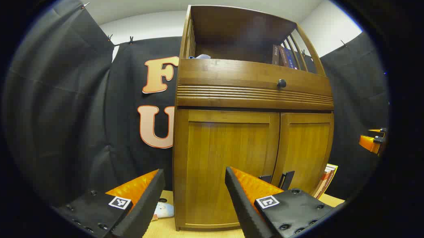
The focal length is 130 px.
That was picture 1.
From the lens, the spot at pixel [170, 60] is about 88 cm away.
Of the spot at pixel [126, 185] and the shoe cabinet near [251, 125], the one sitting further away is the shoe cabinet near [251, 125].
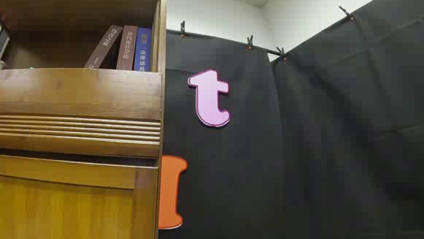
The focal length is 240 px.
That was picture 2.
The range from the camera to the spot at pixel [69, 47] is 76 cm.
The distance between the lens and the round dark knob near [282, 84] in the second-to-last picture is 34 cm.
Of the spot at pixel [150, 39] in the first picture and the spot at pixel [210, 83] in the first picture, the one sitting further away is the spot at pixel [150, 39] in the first picture.
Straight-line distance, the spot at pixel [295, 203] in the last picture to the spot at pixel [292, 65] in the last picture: 82 cm.
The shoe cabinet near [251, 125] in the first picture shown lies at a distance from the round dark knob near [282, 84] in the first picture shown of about 18 cm.
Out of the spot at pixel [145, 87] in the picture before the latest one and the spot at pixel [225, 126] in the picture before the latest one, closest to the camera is the spot at pixel [225, 126] in the picture before the latest one.
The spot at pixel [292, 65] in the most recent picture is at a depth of 127 cm.
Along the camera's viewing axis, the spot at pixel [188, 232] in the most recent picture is 81 cm out.
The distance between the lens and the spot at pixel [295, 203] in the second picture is 97 cm.
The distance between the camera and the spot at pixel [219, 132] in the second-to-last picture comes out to 31 cm.
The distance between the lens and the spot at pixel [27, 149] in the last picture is 25 cm.
